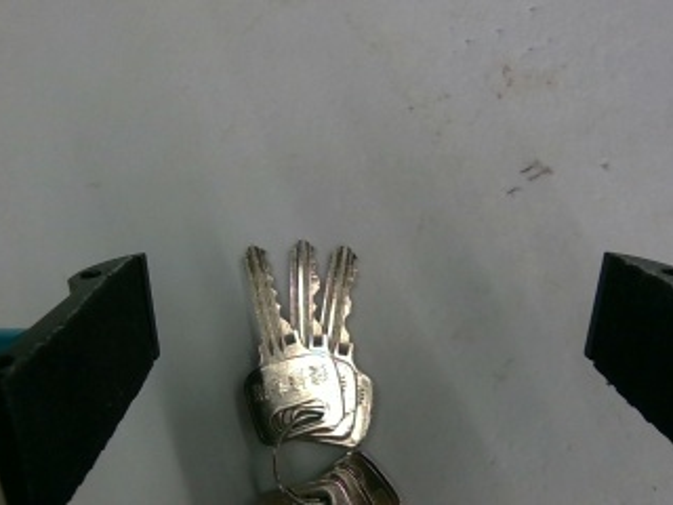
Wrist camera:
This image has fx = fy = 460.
The point at (97, 158) is at a depth of 14 cm.
The distance of the point at (520, 70) from the point at (345, 268) is about 9 cm.
The photo places the point at (276, 146) at a depth of 14 cm.
